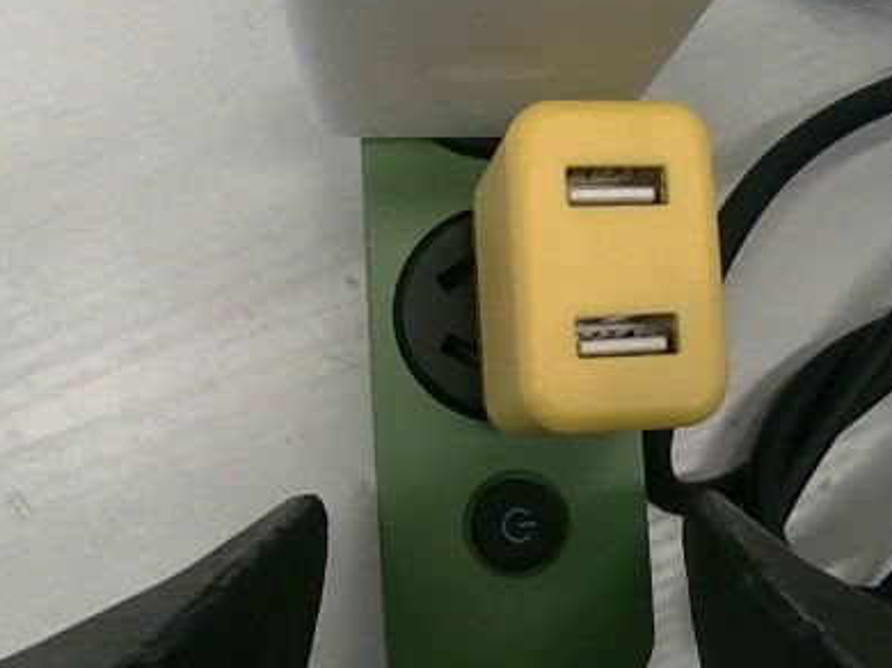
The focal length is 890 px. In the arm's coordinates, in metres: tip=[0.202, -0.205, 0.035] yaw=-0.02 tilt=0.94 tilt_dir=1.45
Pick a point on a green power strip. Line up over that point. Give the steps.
Green power strip: at (492, 630)
Going straight down, the gripper lands at: (507, 511)
Error right in the picture ≈ -0.003 m
Error up in the picture ≈ -0.018 m
Picture right, in the arm's axes = (cos(yaw), sin(yaw)) = (cos(-0.02), sin(-0.02)) = (1.000, -0.020)
Picture up, in the arm's axes = (-sin(yaw), cos(yaw)) = (0.020, 1.000)
Move = error right × picture right + error up × picture up = -0.003 × (1.000, -0.020) + (-0.018) × (0.020, 1.000) = (-0.003, -0.018) m
Target = tip + move = (0.202, -0.205) + (-0.003, -0.018) = (0.199, -0.223) m
Length of the move = √((-0.003)² + (-0.018)²) = 0.018 m
Lined up to begin with (within 0.02 m)? 0.018 < 0.02, so yes
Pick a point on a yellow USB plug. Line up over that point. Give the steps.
Yellow USB plug: at (595, 195)
Going straight down, the gripper lands at: (507, 511)
Error right in the picture ≈ 0.005 m
Error up in the picture ≈ 0.041 m
Picture right, in the arm's axes = (cos(yaw), sin(yaw)) = (cos(-0.02), sin(-0.02)) = (1.000, -0.020)
Picture up, in the arm's axes = (-sin(yaw), cos(yaw)) = (0.020, 1.000)
Move = error right × picture right + error up × picture up = 0.005 × (1.000, -0.020) + 0.041 × (0.020, 1.000) = (0.006, 0.041) m
Target = tip + move = (0.202, -0.205) + (0.006, 0.041) = (0.208, -0.164) m
Length of the move = √(0.006² + 0.041²) = 0.041 m
Lined up to begin with (within 0.02 m)? 0.041 ≥ 0.02, so no
